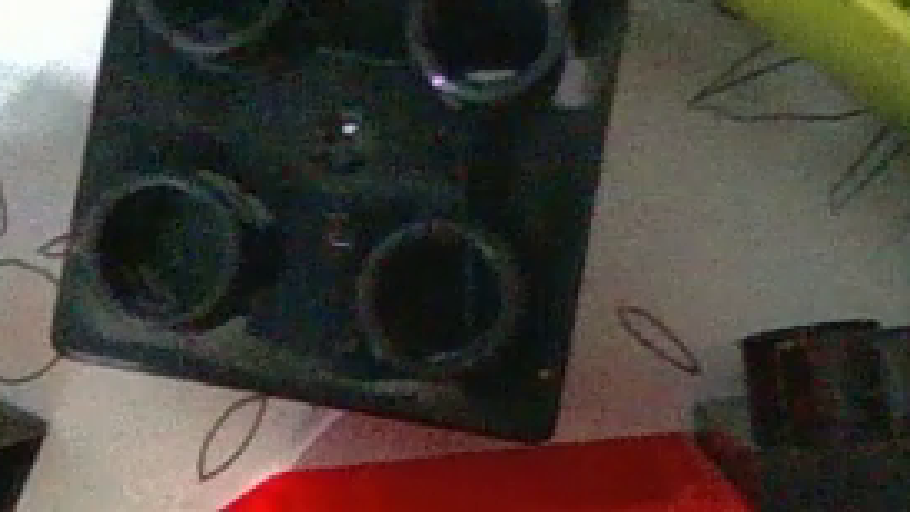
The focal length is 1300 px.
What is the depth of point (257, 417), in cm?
9.7
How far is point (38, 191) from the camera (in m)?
0.099
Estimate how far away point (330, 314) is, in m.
0.076
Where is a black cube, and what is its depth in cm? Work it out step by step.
Location: (350, 114)
Edges: (94, 101), (591, 189)
Span in pixels = √((591 − 94)² + (189 − 101)²) = 505 px
Real span ≈ 3.1 cm
Depth = focal length × real span / span in pixels = 1300 × 3.1 / 505 = 8.0 cm
